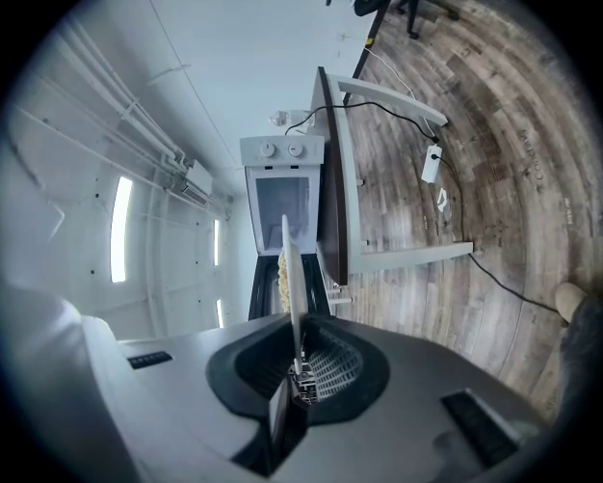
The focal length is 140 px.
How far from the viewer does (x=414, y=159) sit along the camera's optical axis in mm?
799

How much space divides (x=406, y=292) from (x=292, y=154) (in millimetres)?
1233

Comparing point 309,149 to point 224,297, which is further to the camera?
point 224,297

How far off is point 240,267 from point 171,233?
237.7 centimetres

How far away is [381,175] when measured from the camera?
47.72 inches

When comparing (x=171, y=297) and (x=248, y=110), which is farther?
(x=171, y=297)

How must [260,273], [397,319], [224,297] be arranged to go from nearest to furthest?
[260,273], [397,319], [224,297]

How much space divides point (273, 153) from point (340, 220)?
10.13 inches

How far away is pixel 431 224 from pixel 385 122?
1003mm

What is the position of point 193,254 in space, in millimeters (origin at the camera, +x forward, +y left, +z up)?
(3276, 2818, -334)

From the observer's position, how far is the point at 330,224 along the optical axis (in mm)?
424

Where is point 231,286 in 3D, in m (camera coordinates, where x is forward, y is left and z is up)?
(4.418, 2.294, -1.495)

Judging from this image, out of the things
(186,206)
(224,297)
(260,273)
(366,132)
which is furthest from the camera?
(224,297)

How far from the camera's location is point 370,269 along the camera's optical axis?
39.7cm

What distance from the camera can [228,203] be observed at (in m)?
4.74

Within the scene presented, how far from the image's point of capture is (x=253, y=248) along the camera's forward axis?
4.65 metres

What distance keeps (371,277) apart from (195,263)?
4030mm

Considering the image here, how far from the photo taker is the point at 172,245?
2.58m

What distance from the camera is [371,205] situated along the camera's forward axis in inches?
57.17

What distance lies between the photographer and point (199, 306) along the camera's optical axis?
3314 mm

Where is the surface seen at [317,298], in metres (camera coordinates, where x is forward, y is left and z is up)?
(0.433, -0.049, -0.176)

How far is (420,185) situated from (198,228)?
15.130 feet

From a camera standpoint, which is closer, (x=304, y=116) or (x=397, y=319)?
(x=304, y=116)
